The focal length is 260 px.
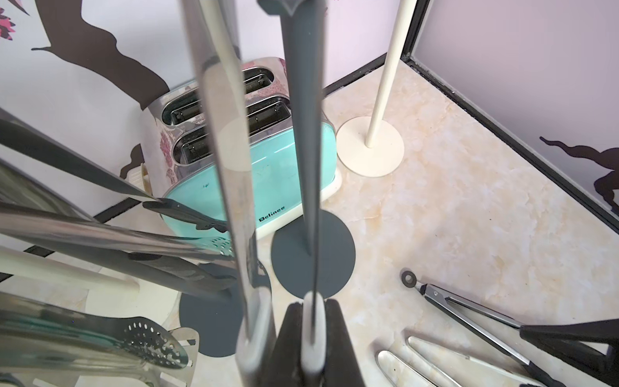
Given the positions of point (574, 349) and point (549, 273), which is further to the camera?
point (549, 273)

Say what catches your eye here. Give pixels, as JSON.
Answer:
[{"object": "dark grey rack", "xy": [302, 107]}]

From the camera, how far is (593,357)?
252 mm

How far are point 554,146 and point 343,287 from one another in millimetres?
527

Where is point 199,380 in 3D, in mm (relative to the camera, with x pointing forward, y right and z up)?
(380, -150, -237)

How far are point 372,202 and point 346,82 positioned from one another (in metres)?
0.307

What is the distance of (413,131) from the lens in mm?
546

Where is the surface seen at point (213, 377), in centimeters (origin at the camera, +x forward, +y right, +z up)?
(38.1, -13.2, -23.4)

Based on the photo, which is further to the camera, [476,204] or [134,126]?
[476,204]

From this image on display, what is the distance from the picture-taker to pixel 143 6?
31.8cm

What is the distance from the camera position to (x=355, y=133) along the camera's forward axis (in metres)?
0.540

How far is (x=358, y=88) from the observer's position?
23.54 inches

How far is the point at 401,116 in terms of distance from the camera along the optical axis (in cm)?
56.3

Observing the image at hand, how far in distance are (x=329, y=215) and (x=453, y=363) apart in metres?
0.262

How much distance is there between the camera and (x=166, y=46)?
1.210ft

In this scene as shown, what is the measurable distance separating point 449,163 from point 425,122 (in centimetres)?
10.2

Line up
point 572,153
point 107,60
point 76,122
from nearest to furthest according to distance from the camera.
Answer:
point 107,60 → point 76,122 → point 572,153

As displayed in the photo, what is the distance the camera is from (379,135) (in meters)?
0.536
